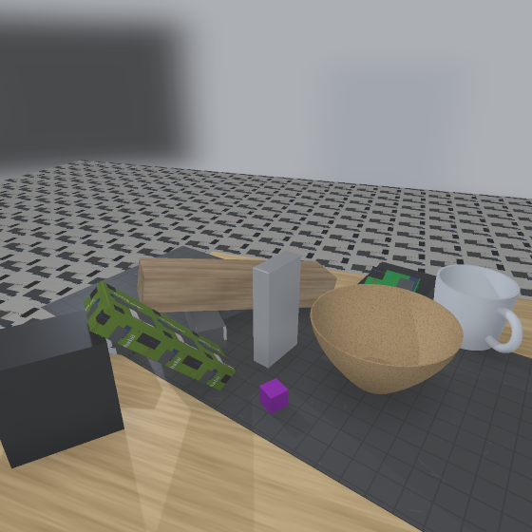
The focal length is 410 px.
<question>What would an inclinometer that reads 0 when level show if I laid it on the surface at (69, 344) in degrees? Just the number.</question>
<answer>0</answer>
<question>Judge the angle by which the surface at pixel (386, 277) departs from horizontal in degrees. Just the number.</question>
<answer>33</answer>
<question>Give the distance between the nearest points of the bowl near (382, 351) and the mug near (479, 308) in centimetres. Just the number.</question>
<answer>3.7</answer>
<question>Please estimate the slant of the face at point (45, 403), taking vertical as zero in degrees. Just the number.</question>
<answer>0</answer>
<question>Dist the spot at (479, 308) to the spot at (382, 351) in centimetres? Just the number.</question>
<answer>11.3</answer>
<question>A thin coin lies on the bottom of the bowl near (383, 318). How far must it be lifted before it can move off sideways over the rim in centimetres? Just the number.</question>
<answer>6.9</answer>
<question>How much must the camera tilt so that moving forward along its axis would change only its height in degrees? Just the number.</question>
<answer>64</answer>
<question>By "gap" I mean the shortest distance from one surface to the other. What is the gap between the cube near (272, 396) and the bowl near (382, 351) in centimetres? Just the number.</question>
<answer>4.9</answer>
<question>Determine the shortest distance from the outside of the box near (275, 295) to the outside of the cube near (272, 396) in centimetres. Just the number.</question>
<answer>3.8</answer>
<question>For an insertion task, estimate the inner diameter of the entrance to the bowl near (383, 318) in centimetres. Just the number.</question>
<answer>14.0</answer>
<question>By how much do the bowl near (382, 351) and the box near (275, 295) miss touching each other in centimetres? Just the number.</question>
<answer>2.4</answer>
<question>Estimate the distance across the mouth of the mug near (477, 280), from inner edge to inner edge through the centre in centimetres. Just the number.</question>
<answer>8.1</answer>
